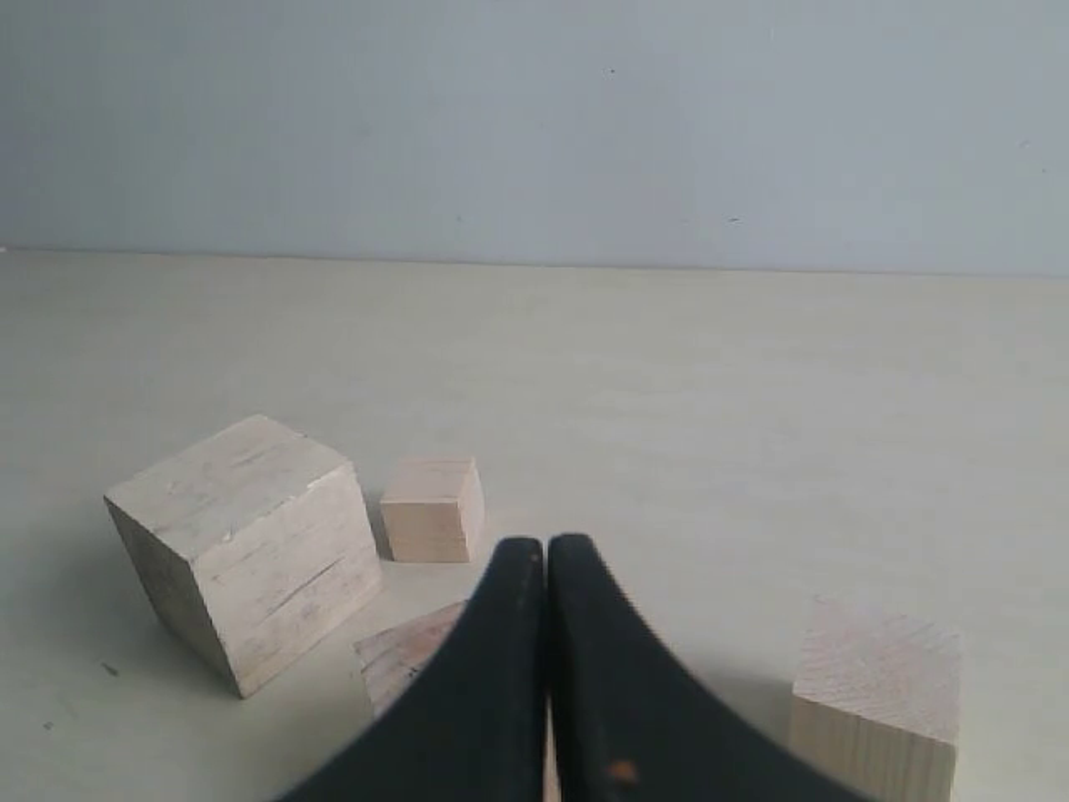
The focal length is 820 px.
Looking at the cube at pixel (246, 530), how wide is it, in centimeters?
~10.9 centimeters
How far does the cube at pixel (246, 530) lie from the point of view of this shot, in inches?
~13.4 inches
